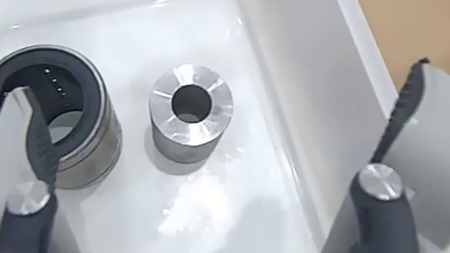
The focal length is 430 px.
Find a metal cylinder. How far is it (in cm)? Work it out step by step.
Location: (188, 101)
Endpoints: (150, 114), (232, 114)
Span in the image = 232 - 150 = 82 px
Actual span ≈ 3.6 cm
Distance from the camera = focal length * actual span / span in the image = 430 * 3.6 / 82 = 18.9 cm
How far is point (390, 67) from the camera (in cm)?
26.4
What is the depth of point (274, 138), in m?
0.24
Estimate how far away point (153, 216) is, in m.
0.22
